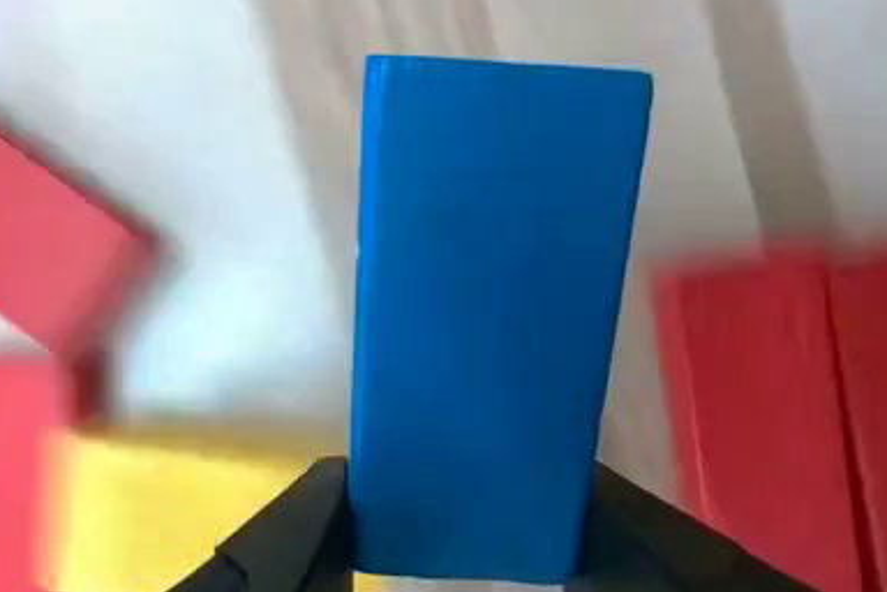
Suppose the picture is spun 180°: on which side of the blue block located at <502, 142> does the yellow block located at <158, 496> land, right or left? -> Right.
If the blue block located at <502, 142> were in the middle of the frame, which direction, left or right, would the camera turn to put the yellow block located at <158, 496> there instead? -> Left.
